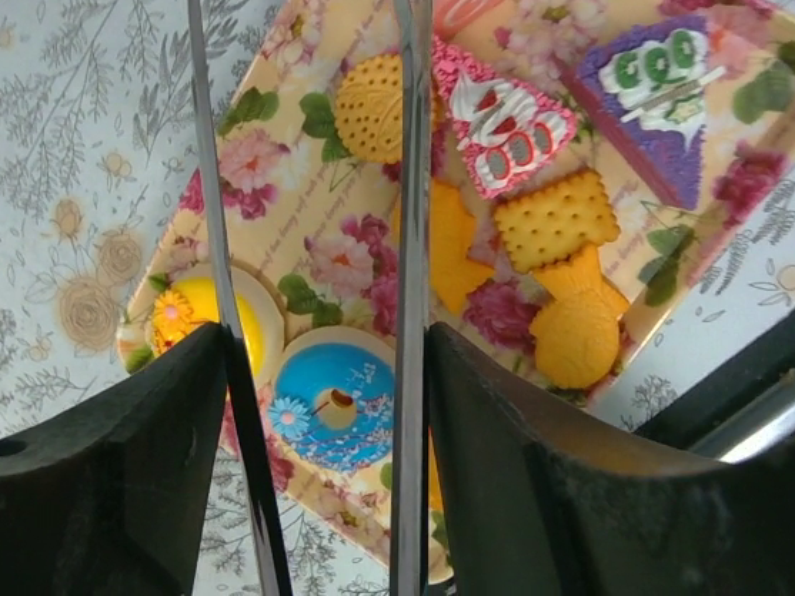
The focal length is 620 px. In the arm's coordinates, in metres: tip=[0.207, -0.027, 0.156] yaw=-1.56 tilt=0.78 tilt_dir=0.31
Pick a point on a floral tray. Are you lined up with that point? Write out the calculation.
Floral tray: at (307, 197)
Where the gripper would land if it went straight down: (421, 256)
Gap right in the image: about -0.055 m
Gap up in the image: about 0.028 m
Image right, in the arm's axes = (cos(yaw), sin(yaw)) = (cos(-1.56), sin(-1.56)) = (0.011, -1.000)
Image up, in the arm's axes = (-sin(yaw), cos(yaw)) = (1.000, 0.011)
Move = gap right * image right + gap up * image up = -0.055 * (0.011, -1.000) + 0.028 * (1.000, 0.011) = (0.027, 0.055) m
New position = tip + move = (0.207, -0.027) + (0.027, 0.055) = (0.234, 0.028) m
Distance to move = sqrt(0.027^2 + 0.055^2) = 0.061 m
Lined up (within 0.02 m)? 0.061 >= 0.02, so no
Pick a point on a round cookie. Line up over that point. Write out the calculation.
Round cookie: at (333, 392)
Where the gripper would land if it went straight down: (421, 256)
Gap right in the image: about -0.034 m
Gap up in the image: about -0.060 m
Image right, in the arm's axes = (cos(yaw), sin(yaw)) = (cos(-1.56), sin(-1.56)) = (0.011, -1.000)
Image up, in the arm's axes = (-sin(yaw), cos(yaw)) = (1.000, 0.011)
Move = gap right * image right + gap up * image up = -0.034 * (0.011, -1.000) + (-0.060) * (1.000, 0.011) = (-0.060, 0.033) m
New position = tip + move = (0.207, -0.027) + (-0.060, 0.033) = (0.147, 0.006) m
Distance to move = sqrt((-0.060)^2 + 0.033^2) = 0.068 m
Lined up before moving (within 0.02 m)? 0.068 >= 0.02, so no
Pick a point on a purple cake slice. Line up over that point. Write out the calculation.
Purple cake slice: at (640, 79)
Where the gripper would land if it went straight down: (421, 256)
Gap right in the image: about 0.085 m
Gap up in the image: about 0.073 m
Image right, in the arm's axes = (cos(yaw), sin(yaw)) = (cos(-1.56), sin(-1.56)) = (0.011, -1.000)
Image up, in the arm's axes = (-sin(yaw), cos(yaw)) = (1.000, 0.011)
Move = gap right * image right + gap up * image up = 0.085 * (0.011, -1.000) + 0.073 * (1.000, 0.011) = (0.074, -0.084) m
New position = tip + move = (0.207, -0.027) + (0.074, -0.084) = (0.281, -0.111) m
Distance to move = sqrt(0.074^2 + (-0.084)^2) = 0.112 m
Lined up before moving (within 0.02 m)? 0.112 >= 0.02, so no
